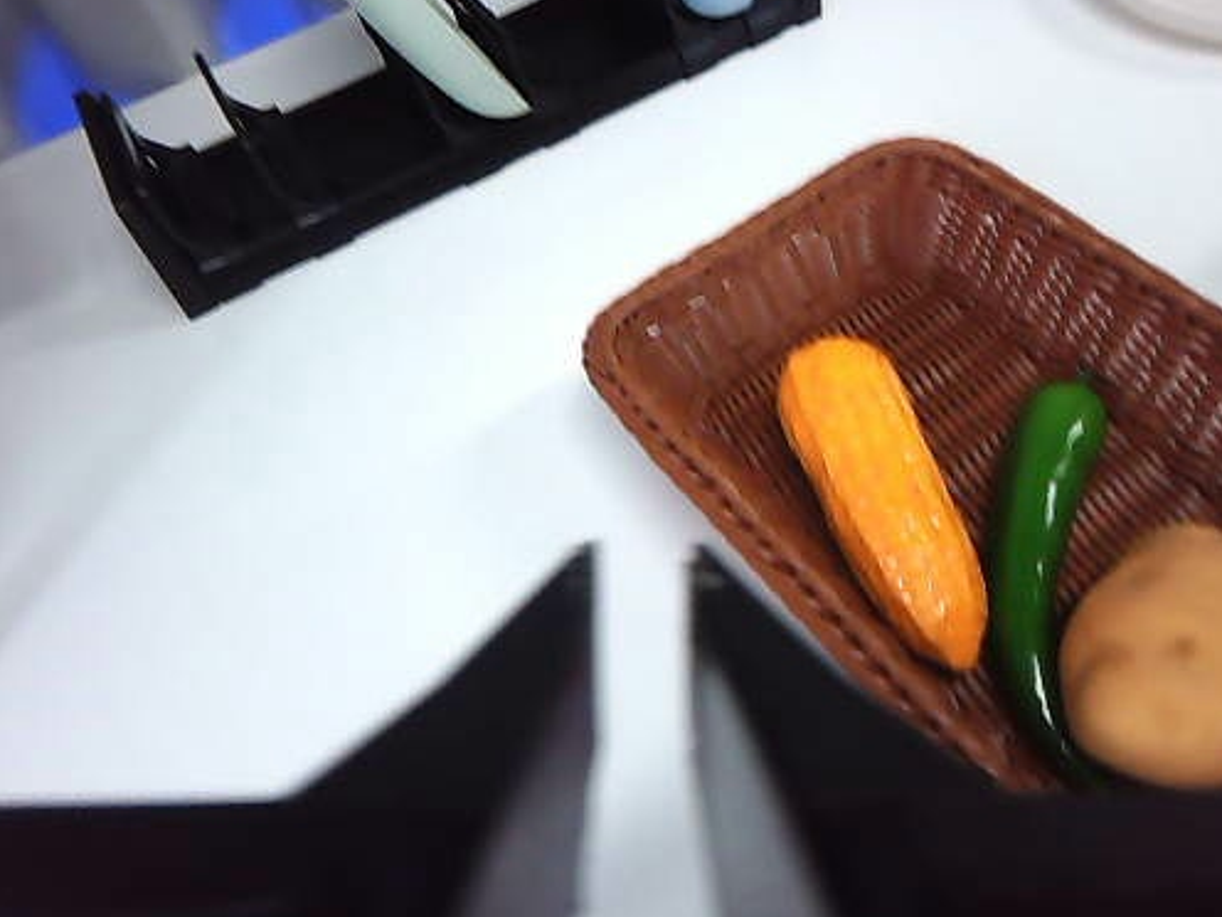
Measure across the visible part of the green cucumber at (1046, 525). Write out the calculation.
True size ~ 13.4 cm
Edges: (1040, 751), (1051, 382)
Apparent size = sqrt((1051 - 1040)**2 + (751 - 382)**2) = 369 px
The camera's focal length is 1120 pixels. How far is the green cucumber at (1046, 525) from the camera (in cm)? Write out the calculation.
Depth = focal length * true size / apparent size = 1120 * 13.4 / 369 = 40.7 cm
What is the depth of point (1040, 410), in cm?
41.2
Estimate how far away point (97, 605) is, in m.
0.49
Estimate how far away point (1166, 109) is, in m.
0.58
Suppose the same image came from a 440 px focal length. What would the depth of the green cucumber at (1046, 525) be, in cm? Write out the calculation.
Depth = focal length * true size / apparent size = 440 * 13.4 / 369 = 16.0 cm
